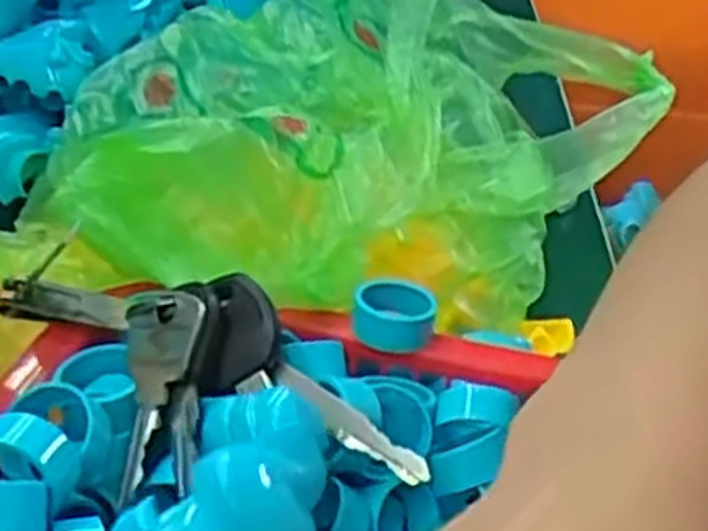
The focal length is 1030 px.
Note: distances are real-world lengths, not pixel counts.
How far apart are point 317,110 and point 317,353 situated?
164 mm

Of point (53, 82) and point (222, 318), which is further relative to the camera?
point (53, 82)

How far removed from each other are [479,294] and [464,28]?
0.146 metres

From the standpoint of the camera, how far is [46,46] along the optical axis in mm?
445

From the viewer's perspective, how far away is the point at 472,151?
1.347ft

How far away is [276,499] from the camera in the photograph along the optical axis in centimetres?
22.5

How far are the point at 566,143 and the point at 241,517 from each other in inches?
10.72

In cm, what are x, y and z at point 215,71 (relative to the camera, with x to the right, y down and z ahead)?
(-5.6, -7.8, 41.8)

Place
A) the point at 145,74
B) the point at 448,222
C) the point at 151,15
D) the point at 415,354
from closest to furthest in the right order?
the point at 415,354 → the point at 448,222 → the point at 145,74 → the point at 151,15

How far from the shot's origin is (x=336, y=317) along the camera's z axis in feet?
1.027

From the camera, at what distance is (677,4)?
40.59 inches

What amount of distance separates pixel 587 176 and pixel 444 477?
219 millimetres

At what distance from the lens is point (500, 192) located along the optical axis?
1.311ft

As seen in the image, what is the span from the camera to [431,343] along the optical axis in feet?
0.997

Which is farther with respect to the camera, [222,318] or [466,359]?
[466,359]

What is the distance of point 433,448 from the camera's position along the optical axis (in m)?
0.277

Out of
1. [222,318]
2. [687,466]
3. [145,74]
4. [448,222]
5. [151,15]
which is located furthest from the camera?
[151,15]

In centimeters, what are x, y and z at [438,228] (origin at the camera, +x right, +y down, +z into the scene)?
(3.0, -1.3, 36.5)

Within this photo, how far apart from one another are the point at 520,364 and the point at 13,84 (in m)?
0.261

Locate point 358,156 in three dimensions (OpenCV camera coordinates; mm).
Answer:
(1, -34, 326)

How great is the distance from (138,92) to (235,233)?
0.120m

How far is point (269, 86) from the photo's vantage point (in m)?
0.404

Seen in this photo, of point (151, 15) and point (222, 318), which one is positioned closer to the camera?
point (222, 318)
